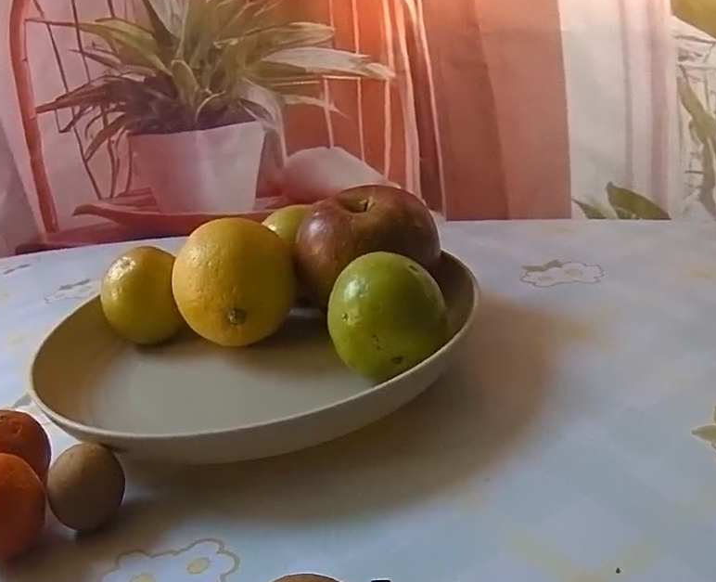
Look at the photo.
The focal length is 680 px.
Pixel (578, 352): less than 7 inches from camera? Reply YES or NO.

NO

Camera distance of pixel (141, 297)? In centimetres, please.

31.4

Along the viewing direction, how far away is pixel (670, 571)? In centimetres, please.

16.5

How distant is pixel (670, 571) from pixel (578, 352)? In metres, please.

0.129

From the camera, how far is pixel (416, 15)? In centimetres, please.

52.9

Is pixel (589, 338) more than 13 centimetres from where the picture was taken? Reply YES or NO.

YES

